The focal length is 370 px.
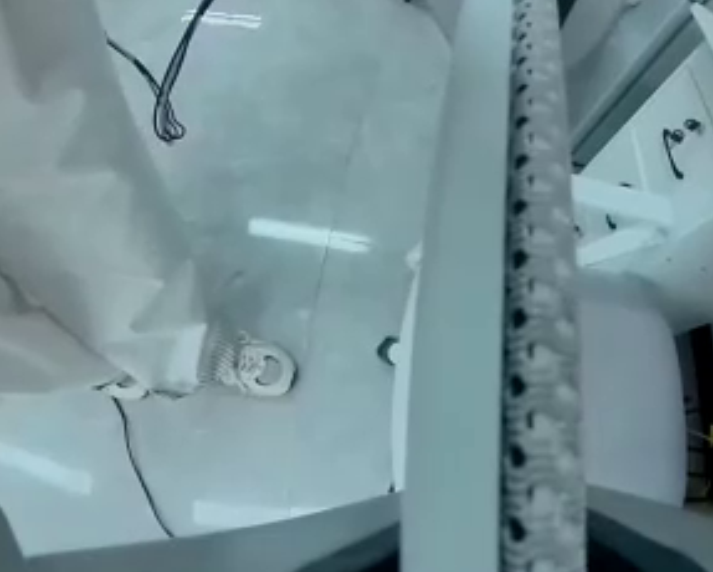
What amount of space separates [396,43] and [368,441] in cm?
129.2

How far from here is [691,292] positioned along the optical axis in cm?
57.1

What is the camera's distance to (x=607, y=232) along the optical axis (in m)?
0.625

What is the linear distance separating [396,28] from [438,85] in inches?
13.09

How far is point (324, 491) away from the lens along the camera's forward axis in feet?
2.556

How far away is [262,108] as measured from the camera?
1.112 metres

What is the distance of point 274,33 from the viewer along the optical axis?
1.236 meters

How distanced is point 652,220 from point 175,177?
1116 millimetres

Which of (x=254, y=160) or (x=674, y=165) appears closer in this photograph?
(x=674, y=165)

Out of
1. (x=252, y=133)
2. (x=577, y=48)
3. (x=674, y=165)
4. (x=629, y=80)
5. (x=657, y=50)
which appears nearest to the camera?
(x=577, y=48)

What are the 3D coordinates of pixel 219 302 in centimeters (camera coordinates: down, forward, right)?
(3.6, 91.6, -31.8)

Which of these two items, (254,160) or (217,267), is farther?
(254,160)

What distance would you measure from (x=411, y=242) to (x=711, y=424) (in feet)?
3.531

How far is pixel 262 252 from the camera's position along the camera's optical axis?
37.69 inches

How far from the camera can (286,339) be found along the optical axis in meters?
0.888

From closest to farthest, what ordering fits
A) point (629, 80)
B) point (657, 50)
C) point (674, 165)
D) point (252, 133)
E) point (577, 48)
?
1. point (577, 48)
2. point (674, 165)
3. point (657, 50)
4. point (629, 80)
5. point (252, 133)

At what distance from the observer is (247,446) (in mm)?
812

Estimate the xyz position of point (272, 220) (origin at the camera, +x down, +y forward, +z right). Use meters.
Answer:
(-0.162, 0.987, -0.214)

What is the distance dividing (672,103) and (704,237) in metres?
0.264

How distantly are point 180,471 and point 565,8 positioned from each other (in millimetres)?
961

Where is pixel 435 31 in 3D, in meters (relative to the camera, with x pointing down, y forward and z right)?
(-0.995, 1.296, 0.239)

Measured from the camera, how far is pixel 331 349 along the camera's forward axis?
882 millimetres

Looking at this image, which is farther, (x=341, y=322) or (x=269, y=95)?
(x=269, y=95)
